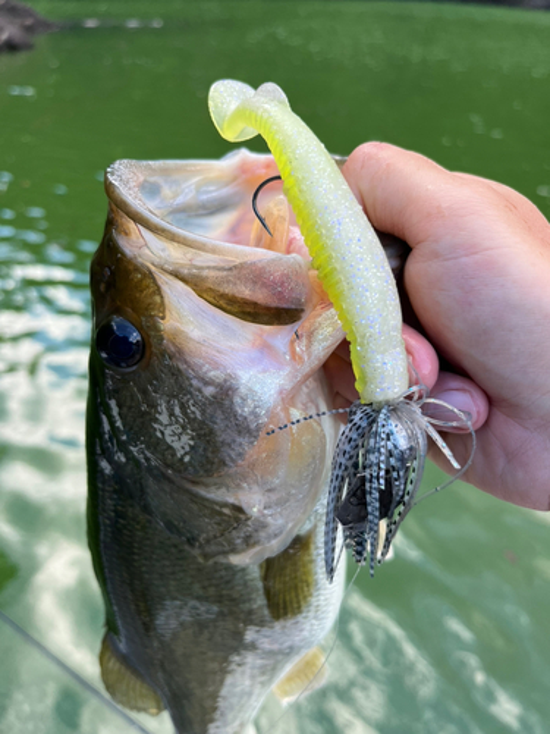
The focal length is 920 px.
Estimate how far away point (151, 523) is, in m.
0.309
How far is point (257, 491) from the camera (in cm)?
29.1
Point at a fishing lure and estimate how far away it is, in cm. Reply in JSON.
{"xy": [363, 317], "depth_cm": 24.2}
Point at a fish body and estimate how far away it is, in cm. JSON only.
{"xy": [206, 441], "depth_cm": 28.2}
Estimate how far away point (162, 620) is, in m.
0.334
